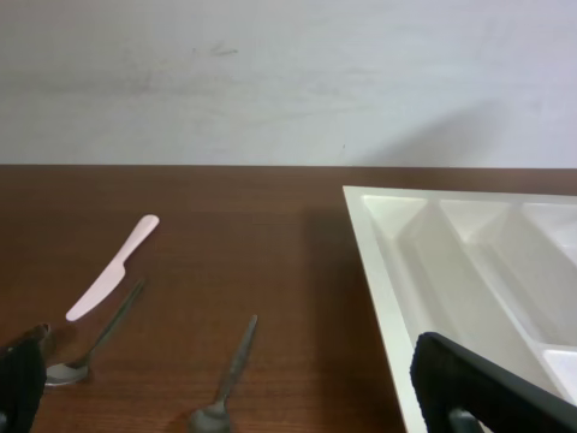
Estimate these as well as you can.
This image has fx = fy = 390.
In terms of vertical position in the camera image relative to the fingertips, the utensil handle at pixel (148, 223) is further up.
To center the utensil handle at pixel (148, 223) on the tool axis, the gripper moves 9.7 cm left and 13.5 cm down.
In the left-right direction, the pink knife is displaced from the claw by 11.5 cm left.
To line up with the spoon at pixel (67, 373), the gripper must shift left.
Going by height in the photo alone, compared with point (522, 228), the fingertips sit lower.
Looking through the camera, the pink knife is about 38.1 cm away.
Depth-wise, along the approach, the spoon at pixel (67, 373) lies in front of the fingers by 13.1 cm.
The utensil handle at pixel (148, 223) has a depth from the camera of 45.8 cm.
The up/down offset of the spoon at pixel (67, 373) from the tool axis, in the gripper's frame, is 15.2 cm down.
